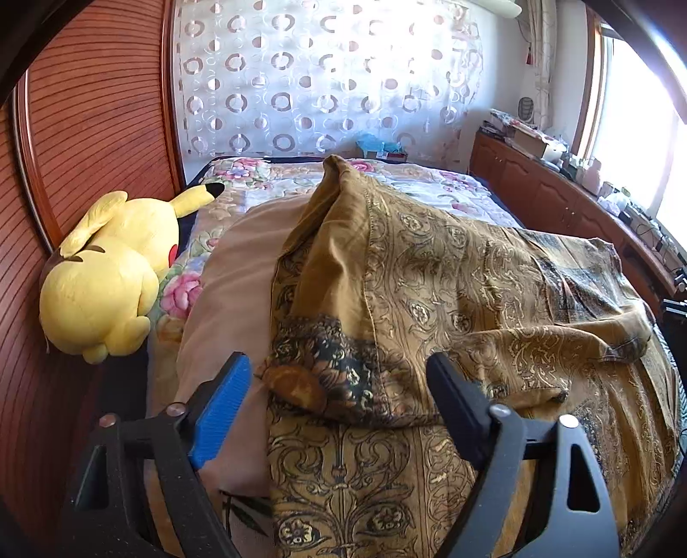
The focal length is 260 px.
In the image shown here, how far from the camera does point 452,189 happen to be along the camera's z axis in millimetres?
1126

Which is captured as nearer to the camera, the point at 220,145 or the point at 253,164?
the point at 253,164

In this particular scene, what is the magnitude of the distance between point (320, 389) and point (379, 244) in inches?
3.71

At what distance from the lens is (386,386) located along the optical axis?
12.0 centimetres

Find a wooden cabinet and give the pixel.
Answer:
(558, 197)

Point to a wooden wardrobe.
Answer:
(86, 128)

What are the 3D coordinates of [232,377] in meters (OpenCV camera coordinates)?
(-0.039, 0.033, 0.089)

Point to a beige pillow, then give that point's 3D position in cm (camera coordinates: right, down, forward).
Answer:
[240, 274], at (-6.8, -1.0, 17.9)

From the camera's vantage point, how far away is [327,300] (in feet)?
0.436

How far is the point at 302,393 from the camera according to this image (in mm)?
114

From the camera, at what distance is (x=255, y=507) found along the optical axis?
95 millimetres

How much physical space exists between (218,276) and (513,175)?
1.977 metres

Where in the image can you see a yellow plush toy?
(107, 274)

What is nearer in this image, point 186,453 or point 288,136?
point 186,453

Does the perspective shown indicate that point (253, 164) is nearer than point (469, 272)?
No

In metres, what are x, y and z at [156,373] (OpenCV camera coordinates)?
(-0.290, 0.136, 0.340)

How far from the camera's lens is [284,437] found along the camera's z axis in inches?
4.17

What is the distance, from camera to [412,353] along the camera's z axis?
0.134m

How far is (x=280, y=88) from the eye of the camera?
4.428 ft

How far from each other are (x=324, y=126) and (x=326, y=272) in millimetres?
1837

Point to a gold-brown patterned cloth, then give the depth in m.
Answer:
(429, 283), 0.170 m

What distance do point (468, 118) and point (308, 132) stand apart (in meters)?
1.261
